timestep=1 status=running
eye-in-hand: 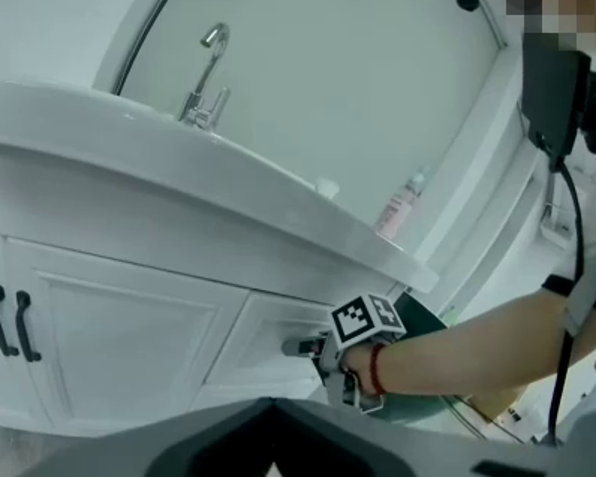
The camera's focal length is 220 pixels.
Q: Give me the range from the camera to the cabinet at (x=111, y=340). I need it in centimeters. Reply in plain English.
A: I'd estimate 22 centimeters.
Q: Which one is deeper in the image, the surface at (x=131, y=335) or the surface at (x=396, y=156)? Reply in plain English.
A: It's the surface at (x=396, y=156).
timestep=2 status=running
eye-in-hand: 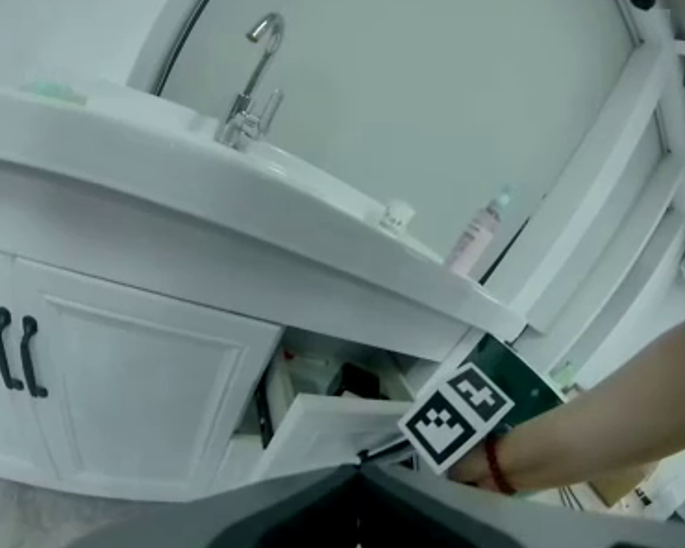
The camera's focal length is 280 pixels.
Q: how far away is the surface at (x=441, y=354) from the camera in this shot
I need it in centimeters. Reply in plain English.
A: About 44 centimeters from the camera.
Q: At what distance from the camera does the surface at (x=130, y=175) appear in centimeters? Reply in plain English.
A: Looks like 17 centimeters.
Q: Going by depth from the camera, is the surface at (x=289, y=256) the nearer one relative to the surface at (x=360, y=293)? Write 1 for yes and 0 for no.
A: 1
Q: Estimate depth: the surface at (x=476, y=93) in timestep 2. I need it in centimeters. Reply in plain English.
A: Somewhere near 92 centimeters.
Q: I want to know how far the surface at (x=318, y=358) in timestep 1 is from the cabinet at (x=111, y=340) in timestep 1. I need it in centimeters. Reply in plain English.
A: It comes to 30 centimeters.
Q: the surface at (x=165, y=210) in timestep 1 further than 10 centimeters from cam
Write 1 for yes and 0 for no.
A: 1
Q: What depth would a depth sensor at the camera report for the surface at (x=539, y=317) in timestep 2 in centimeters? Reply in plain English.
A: About 173 centimeters from the camera.
